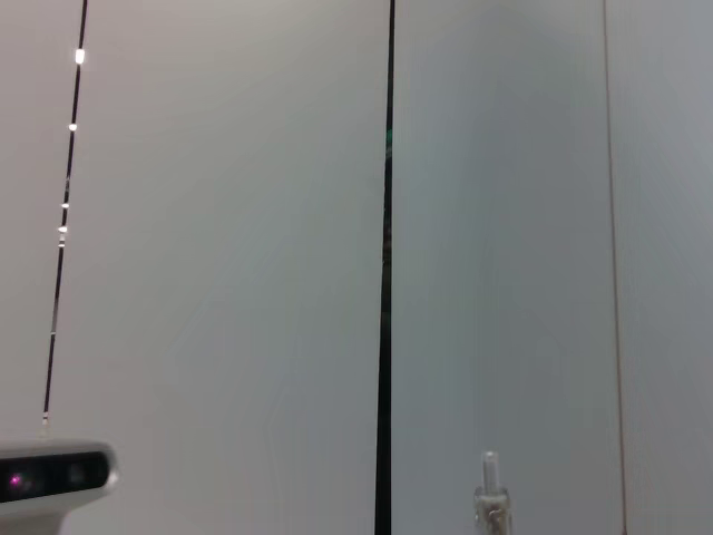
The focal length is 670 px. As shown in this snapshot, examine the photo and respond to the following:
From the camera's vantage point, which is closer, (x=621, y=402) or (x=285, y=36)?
(x=621, y=402)

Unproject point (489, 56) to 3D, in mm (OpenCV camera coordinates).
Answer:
(108, -183, 584)

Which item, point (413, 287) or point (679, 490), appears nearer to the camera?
point (679, 490)

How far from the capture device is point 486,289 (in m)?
0.558

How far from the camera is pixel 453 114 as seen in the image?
1.922 feet

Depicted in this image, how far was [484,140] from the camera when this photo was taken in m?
0.575

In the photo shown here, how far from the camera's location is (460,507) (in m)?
0.543

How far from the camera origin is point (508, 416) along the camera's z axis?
53.9cm

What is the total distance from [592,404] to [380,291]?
19.3cm

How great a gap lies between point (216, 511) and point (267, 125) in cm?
32.8

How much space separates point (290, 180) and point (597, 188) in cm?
25.6

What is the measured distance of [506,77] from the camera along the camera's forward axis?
57.7 cm

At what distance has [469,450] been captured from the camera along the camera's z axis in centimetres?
54.6

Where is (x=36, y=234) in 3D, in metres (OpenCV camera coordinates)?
(-0.272, -0.028, 0.565)

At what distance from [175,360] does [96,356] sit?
0.064 meters

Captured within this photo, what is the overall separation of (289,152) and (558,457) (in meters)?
0.335

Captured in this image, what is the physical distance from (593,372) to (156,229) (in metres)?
0.374

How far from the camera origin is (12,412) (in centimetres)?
55.0

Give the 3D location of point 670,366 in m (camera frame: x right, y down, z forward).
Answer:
(0.222, 0.071, 0.494)

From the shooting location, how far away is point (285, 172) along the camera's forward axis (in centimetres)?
59.1

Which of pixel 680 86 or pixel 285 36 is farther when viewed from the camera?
pixel 285 36
